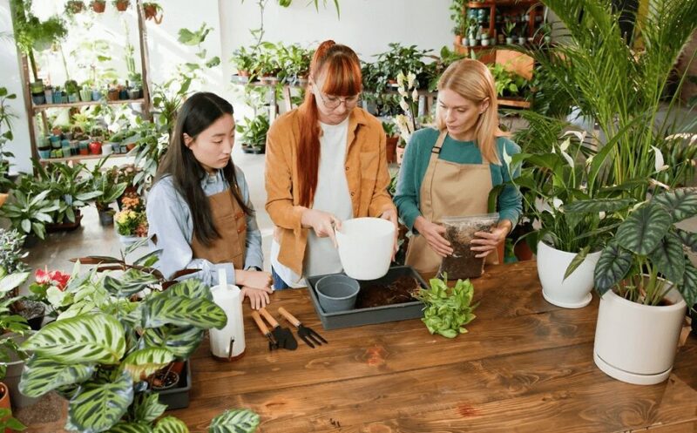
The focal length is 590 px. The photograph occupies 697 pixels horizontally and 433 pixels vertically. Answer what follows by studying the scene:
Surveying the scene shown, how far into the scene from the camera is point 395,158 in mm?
5516

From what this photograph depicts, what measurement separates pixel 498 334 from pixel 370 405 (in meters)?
0.47

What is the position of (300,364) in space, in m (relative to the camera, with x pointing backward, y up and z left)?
(-1.42, -0.36, 0.12)

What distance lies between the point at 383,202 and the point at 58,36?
13.9 feet

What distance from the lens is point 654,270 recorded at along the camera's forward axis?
132cm

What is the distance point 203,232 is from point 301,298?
1.34 ft

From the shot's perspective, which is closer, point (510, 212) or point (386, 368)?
point (386, 368)

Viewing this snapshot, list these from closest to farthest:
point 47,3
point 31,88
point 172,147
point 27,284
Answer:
point 172,147 → point 27,284 → point 31,88 → point 47,3

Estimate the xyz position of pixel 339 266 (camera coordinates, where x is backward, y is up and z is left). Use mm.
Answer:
(-2271, -191, 35)

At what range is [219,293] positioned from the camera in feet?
4.49

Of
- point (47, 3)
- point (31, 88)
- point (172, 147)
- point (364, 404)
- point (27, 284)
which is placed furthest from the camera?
point (47, 3)

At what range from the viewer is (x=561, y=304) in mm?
1710

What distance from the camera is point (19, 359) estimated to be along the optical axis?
1.26 m

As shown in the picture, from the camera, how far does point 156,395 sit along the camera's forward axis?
3.17ft

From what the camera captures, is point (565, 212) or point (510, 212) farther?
point (510, 212)

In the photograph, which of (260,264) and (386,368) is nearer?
(386,368)

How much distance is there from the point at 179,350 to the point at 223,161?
1002 mm

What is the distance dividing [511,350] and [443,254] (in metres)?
0.43

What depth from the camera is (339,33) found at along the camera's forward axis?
26.5ft

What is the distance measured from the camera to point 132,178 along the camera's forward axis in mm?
5047

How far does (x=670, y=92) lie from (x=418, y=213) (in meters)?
4.34

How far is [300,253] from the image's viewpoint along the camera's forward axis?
2.15 m

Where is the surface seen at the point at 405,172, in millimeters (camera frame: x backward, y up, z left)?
(-2238, 169, -216)
